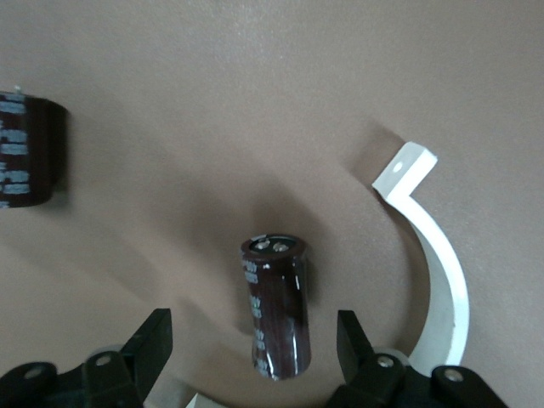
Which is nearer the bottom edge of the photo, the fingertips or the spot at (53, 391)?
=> the spot at (53, 391)
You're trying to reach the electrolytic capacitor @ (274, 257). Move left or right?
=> right
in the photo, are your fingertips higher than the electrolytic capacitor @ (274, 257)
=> no
